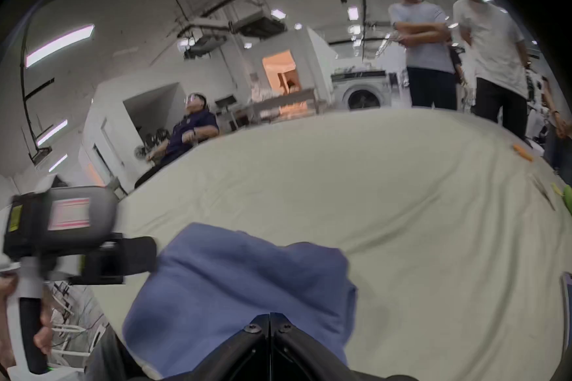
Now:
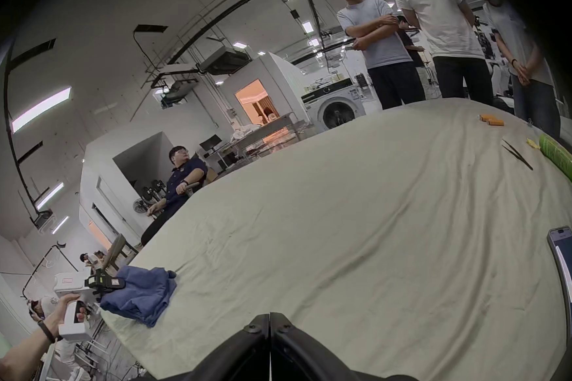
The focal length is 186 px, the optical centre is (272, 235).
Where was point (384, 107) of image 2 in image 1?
[415, 104]
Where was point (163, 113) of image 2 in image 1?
[183, 65]
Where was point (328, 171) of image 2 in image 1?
[350, 144]
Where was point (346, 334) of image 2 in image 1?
[358, 322]
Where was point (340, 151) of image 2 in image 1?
[365, 130]
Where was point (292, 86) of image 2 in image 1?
[322, 65]
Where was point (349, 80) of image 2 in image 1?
[383, 73]
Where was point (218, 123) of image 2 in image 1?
[238, 84]
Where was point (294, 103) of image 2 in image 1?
[319, 81]
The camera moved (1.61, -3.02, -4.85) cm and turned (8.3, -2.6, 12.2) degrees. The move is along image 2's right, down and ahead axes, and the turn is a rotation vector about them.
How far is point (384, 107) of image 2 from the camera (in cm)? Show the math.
Same point in image 1: (415, 104)
Lens distortion: too large to triangulate
Depth ≈ 108.5 cm
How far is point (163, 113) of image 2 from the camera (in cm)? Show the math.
Same point in image 1: (183, 65)
Lens distortion: too large to triangulate
Depth ≈ 453.1 cm
